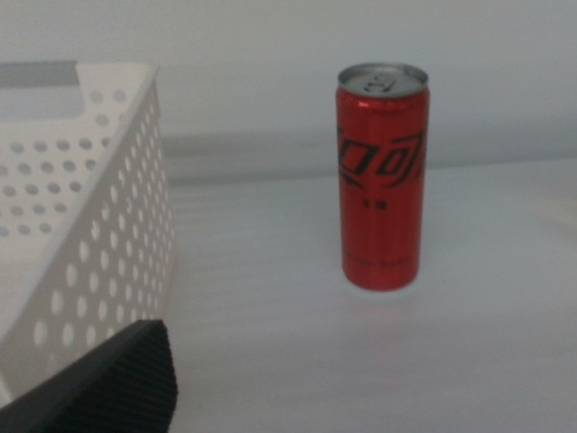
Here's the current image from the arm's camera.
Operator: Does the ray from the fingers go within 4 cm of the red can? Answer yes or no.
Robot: yes
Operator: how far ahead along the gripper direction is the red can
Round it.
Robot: about 21 cm
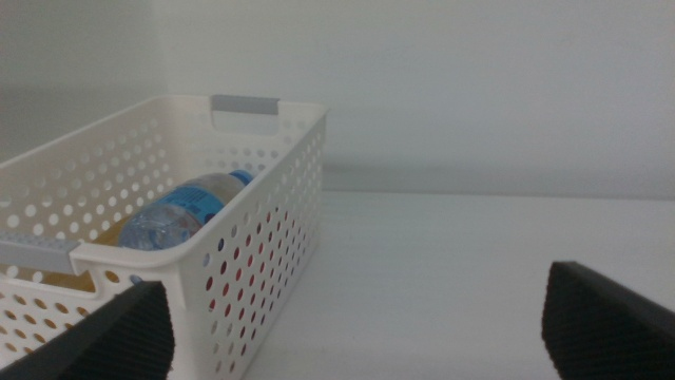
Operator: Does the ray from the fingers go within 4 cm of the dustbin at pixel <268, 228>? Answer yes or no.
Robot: no
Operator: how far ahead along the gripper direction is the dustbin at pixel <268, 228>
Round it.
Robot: about 19 cm
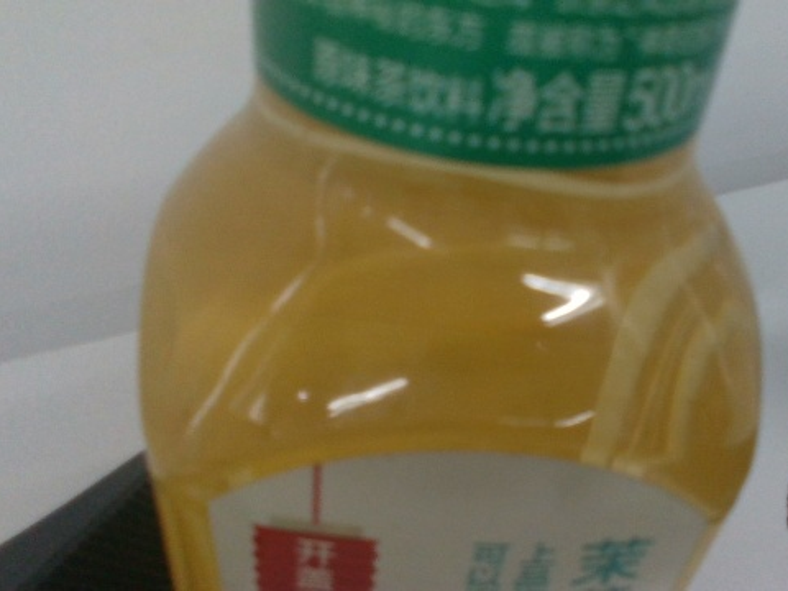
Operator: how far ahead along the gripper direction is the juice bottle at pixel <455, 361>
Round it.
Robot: about 15 cm
